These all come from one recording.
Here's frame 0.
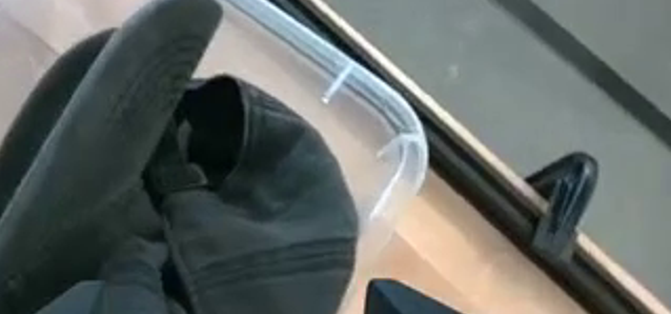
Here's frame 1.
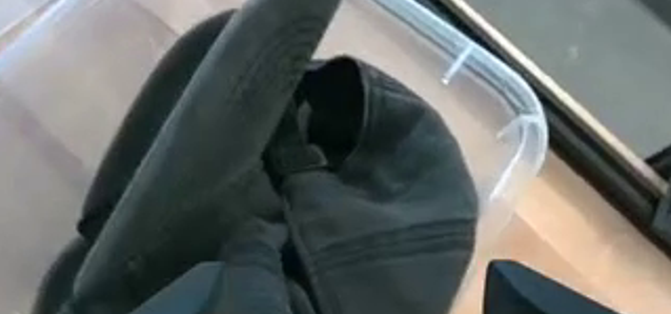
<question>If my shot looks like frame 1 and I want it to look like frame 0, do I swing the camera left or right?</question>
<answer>right</answer>
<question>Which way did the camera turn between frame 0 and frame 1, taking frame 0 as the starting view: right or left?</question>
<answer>left</answer>
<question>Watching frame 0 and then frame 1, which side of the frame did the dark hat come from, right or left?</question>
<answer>left</answer>
